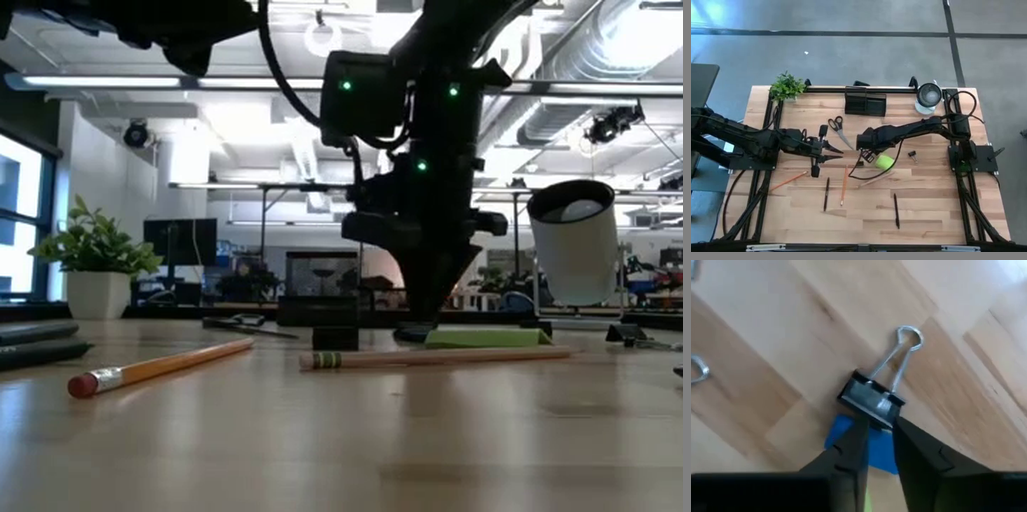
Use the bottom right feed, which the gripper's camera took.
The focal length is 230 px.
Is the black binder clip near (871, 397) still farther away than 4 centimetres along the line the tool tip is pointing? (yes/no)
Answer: No.
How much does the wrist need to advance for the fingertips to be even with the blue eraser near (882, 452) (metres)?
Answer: 0.006 metres.
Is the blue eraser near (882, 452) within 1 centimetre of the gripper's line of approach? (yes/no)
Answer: No.
